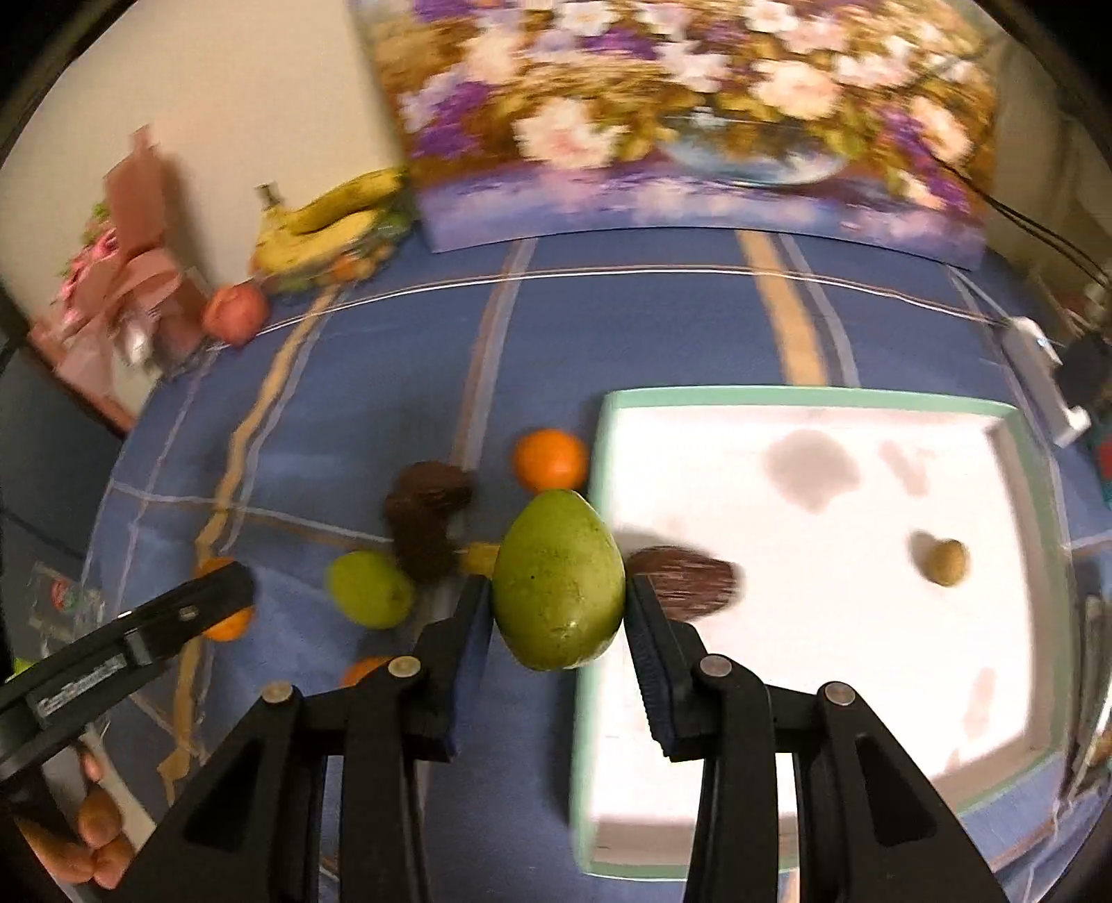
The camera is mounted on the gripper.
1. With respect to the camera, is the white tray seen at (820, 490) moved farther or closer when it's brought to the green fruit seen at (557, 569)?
Closer.
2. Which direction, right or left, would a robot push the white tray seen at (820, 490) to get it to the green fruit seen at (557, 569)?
Left.
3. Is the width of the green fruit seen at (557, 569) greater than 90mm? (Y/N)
N.
